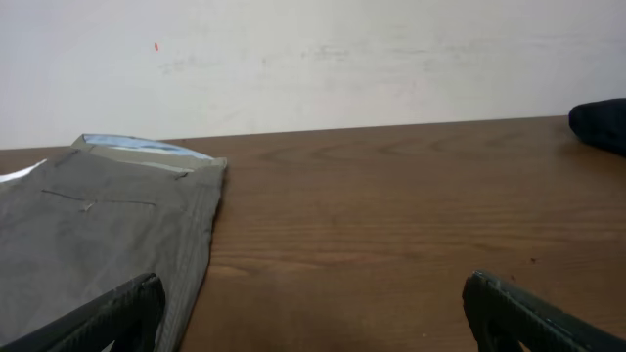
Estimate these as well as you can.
Measured from the fingertips, the grey fabric at (108,219) is 11.5 inches away.
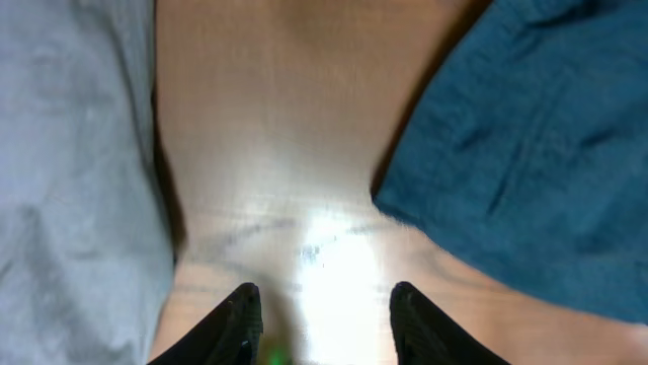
Measured from the fingertips, the grey fabric at (86,262) is 9.7 inches away.
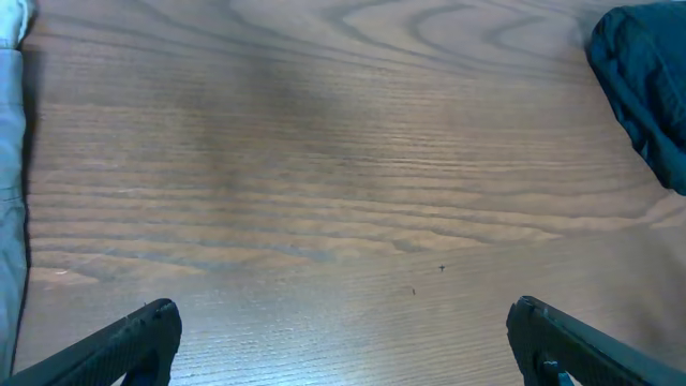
Measured from the fingertips, the grey fabric at (13,210) is 10.7 inches away.
